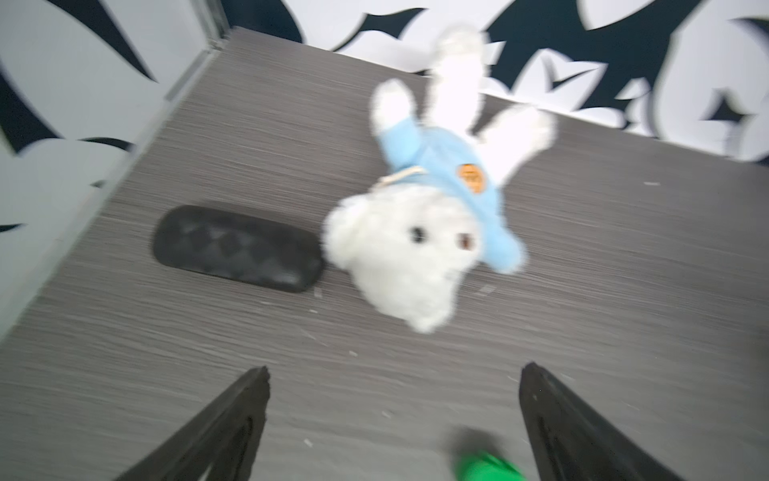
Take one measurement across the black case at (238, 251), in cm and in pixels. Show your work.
Real span ~ 6.1 cm
Endpoints: (232, 279), (246, 215)
Span in the image = sqrt((246 - 232)**2 + (279 - 215)**2) = 66 px
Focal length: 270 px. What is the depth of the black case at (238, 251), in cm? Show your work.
Depth = focal length * real span / span in the image = 270 * 6.1 / 66 = 25.0 cm
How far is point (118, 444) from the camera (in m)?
0.21
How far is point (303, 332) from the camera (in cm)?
26.4
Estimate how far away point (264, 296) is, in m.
0.27
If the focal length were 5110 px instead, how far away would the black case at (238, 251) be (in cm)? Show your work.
Depth = focal length * real span / span in the image = 5110 * 6.1 / 66 = 472.3 cm
